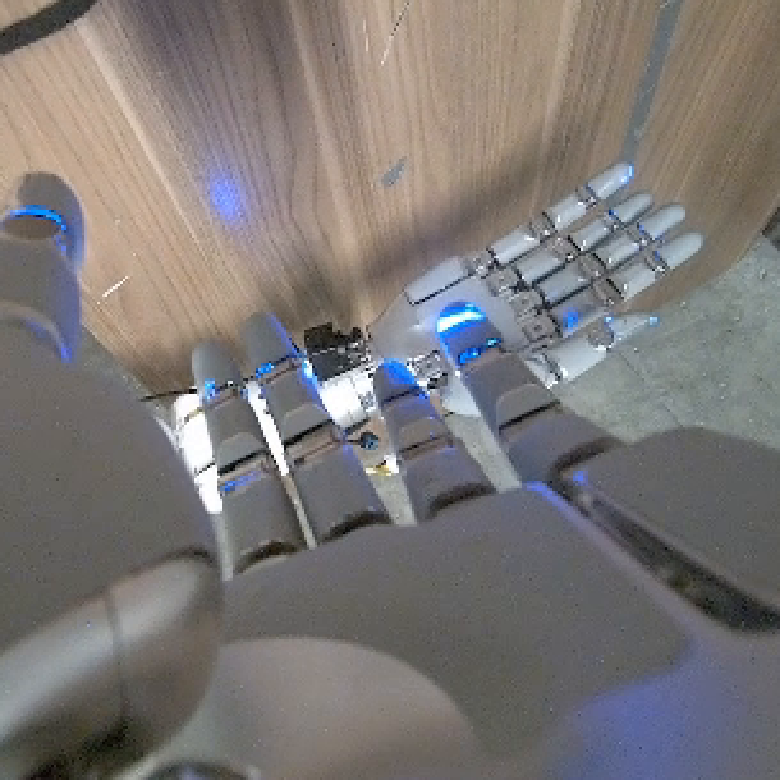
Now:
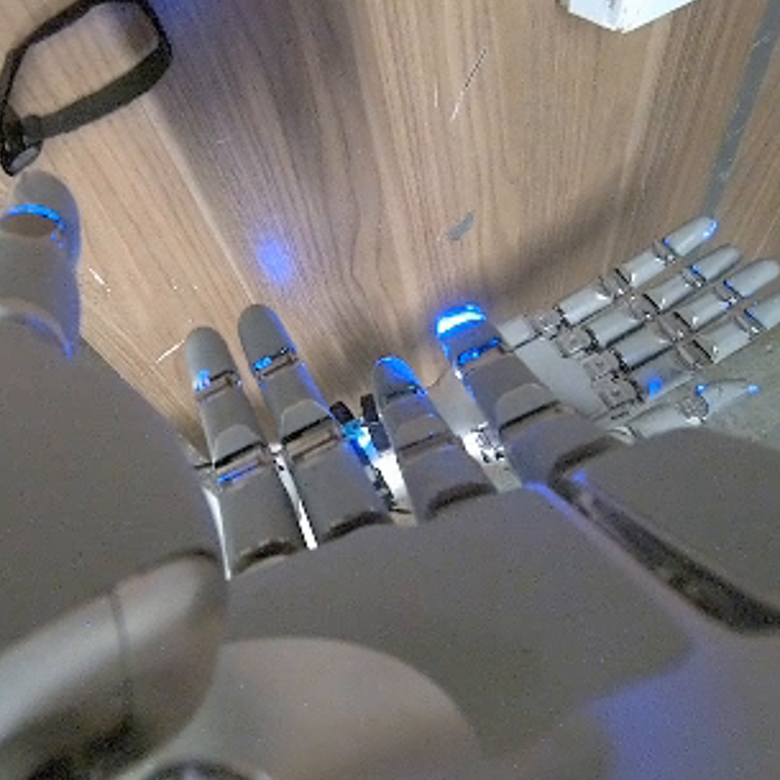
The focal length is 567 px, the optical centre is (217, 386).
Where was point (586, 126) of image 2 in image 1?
[509, 77]
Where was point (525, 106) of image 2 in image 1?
[451, 53]
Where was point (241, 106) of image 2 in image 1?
[177, 38]
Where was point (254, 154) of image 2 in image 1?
[191, 89]
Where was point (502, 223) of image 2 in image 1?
[433, 170]
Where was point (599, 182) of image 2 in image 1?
[523, 134]
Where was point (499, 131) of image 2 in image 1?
[428, 78]
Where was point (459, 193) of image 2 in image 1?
[391, 137]
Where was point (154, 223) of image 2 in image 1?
[95, 154]
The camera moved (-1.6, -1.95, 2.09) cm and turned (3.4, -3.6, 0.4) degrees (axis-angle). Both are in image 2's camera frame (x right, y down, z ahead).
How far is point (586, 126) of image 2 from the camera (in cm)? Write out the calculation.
Match in image 1: (509, 77)
Lens distortion: small, but non-square pixels can throw off triangulation
Depth by eye ≈ 37.8 cm
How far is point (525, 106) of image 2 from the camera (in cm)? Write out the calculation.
Match in image 1: (451, 53)
Lens distortion: small, but non-square pixels can throw off triangulation
Depth by eye ≈ 35.0 cm
